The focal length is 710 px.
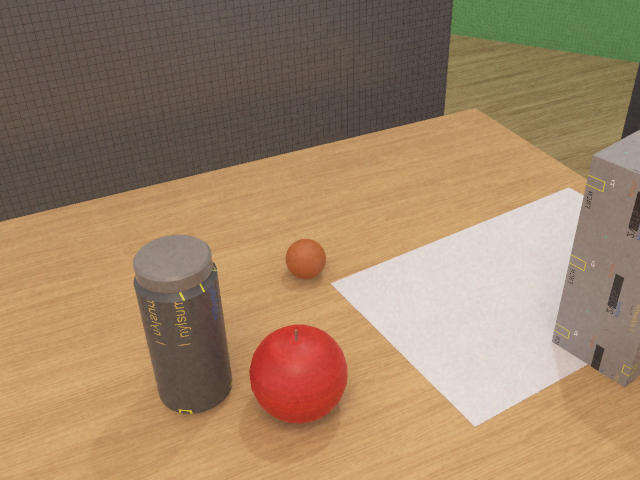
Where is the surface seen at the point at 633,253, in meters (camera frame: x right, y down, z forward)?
(0.246, 0.011, 0.555)

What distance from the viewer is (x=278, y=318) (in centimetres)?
70.4

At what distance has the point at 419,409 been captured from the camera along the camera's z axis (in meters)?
0.60

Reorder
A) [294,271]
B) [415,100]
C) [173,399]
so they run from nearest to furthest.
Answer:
[173,399] < [294,271] < [415,100]

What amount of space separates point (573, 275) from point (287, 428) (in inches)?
10.94

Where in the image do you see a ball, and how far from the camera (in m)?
(305,258), 0.726 m

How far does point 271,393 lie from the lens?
556 millimetres

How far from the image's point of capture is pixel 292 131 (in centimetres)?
108.9

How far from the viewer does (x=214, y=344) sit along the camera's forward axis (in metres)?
0.57

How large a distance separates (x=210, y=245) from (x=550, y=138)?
2.23m

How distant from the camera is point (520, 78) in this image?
3233 mm

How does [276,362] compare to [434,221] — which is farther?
[434,221]

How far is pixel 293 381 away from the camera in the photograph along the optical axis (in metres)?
0.55

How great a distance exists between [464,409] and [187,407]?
23.4 cm

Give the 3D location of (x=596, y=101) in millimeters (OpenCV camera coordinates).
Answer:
(1176, -589, 3010)

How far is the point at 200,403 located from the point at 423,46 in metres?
0.73

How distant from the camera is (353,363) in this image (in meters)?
0.65

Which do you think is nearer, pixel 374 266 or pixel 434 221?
pixel 374 266
